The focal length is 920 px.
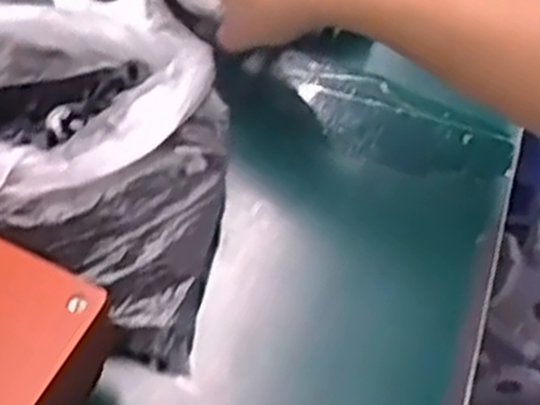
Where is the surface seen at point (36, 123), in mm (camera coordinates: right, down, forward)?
(-132, -45, 515)

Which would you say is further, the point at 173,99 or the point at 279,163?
the point at 279,163

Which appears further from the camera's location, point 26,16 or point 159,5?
point 159,5

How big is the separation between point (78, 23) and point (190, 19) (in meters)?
0.08

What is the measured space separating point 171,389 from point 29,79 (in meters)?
0.19

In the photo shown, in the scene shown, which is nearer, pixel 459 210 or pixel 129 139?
pixel 129 139

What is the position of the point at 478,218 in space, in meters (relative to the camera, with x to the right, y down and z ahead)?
(0.112, 0.008, 0.500)

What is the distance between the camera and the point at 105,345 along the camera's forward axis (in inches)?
16.69

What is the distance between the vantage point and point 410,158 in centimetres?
52.8

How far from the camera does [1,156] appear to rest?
0.42m

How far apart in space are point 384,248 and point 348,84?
0.381 feet

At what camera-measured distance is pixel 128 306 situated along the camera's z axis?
0.43 metres

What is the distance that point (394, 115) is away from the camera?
53.9 cm

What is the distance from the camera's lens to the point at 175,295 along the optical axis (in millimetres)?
442

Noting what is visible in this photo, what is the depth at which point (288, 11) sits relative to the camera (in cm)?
49.0

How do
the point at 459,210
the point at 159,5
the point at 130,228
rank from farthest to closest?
the point at 159,5
the point at 459,210
the point at 130,228

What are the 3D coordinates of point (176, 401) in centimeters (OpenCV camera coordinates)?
(-4.3, 9.2, 43.2)

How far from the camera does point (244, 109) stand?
0.53 meters

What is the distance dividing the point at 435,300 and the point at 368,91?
14.4 centimetres

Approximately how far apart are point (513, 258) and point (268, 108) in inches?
12.66

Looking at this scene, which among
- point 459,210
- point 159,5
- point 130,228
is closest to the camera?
point 130,228

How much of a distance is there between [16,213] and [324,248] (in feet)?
0.52

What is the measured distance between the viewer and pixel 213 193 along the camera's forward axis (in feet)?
1.55
